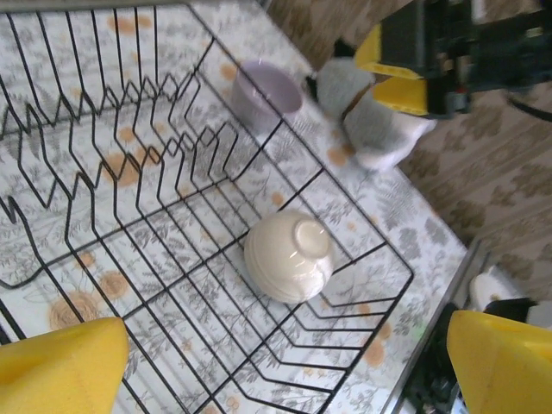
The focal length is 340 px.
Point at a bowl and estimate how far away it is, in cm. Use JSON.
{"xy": [288, 252], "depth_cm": 36.4}
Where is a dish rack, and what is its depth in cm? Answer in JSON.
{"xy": [136, 185], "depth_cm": 40.6}
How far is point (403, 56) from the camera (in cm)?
27.0
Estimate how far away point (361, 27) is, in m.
0.678
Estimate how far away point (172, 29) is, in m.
0.571
